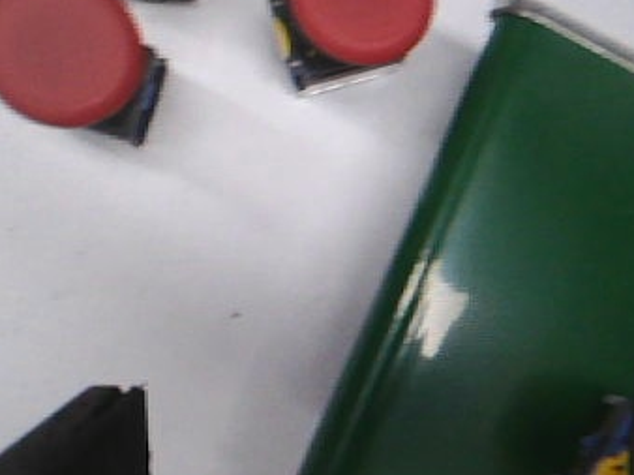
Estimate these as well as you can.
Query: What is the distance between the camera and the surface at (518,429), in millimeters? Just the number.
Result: 245
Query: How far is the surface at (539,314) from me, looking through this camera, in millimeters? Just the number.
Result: 246
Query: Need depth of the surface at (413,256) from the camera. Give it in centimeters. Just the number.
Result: 24.6
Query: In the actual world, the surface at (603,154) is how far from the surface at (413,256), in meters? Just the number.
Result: 0.059
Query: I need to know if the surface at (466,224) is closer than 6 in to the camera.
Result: no
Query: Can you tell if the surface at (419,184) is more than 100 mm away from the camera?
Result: yes
